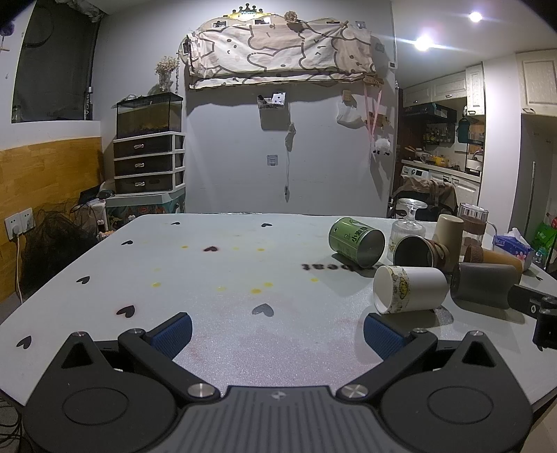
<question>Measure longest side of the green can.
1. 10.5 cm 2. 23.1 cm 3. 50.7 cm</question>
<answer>1. 10.5 cm</answer>
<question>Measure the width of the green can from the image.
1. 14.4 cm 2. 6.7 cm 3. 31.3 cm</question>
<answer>2. 6.7 cm</answer>
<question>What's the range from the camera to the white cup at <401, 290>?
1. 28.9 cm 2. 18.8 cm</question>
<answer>1. 28.9 cm</answer>
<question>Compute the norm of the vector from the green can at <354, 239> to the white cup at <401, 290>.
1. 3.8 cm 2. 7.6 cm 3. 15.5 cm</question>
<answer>3. 15.5 cm</answer>
